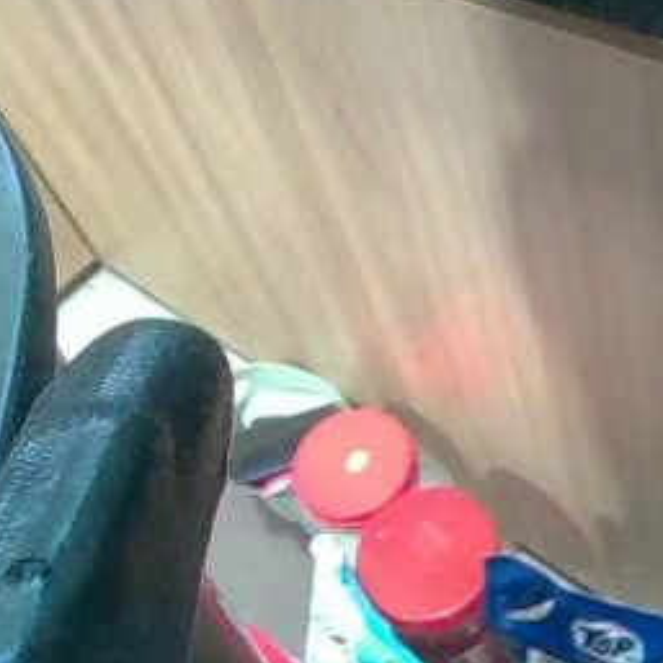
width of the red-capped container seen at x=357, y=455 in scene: 11 centimeters
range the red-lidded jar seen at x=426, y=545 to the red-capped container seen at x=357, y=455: 12 centimeters
